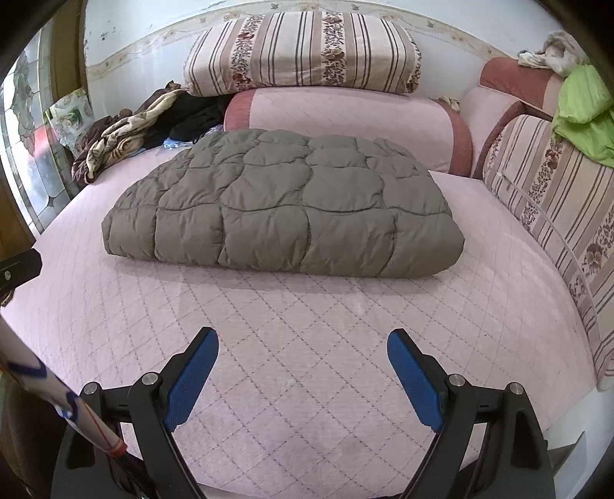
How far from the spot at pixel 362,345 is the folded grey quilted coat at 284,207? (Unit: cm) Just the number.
17.3
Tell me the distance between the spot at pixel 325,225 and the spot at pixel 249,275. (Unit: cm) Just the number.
12.3
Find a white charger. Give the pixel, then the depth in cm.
not in frame
